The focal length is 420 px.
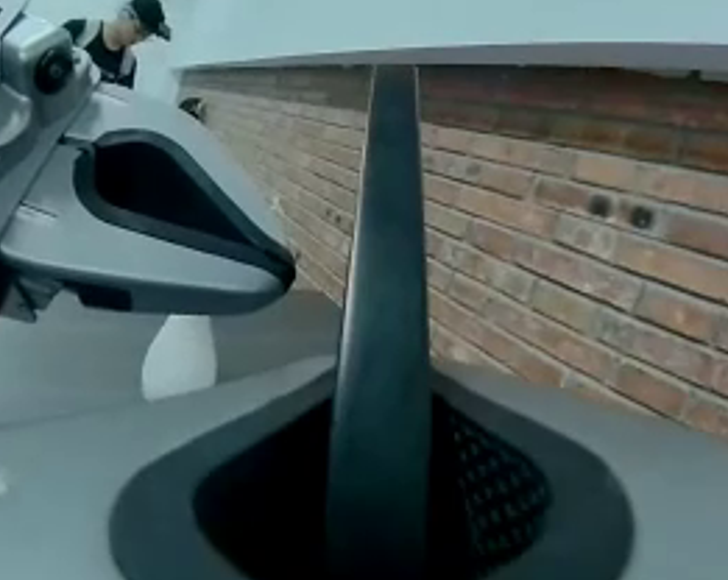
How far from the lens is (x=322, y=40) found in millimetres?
1163

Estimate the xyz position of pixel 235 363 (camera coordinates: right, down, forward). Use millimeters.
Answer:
(-233, 141, 795)

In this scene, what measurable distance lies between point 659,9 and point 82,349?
1008mm

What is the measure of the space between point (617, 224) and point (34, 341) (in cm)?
94.4

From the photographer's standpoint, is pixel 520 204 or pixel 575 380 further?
pixel 520 204

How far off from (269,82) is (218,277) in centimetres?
201.4

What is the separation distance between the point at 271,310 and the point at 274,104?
1.150 metres

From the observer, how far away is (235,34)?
2.014 metres

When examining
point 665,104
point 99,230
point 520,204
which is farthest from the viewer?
point 520,204

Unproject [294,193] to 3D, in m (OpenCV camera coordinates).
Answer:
(-0.259, -0.342, 1.514)

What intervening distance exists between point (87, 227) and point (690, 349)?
68.0 cm

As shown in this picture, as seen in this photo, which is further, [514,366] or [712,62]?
[514,366]

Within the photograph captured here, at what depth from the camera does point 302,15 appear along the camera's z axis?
51.78 inches

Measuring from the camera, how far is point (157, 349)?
603 millimetres

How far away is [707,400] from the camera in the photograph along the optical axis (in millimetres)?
503

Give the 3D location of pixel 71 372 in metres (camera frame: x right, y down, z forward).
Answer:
(-0.435, 0.145, 0.598)

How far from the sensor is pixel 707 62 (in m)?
0.405

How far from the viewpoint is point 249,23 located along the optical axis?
71.58 inches

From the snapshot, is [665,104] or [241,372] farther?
[241,372]

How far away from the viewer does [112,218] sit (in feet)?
0.456

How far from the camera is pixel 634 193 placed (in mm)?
575

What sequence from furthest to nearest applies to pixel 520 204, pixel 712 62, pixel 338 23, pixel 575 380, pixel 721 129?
1. pixel 338 23
2. pixel 520 204
3. pixel 575 380
4. pixel 721 129
5. pixel 712 62

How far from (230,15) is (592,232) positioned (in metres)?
2.550
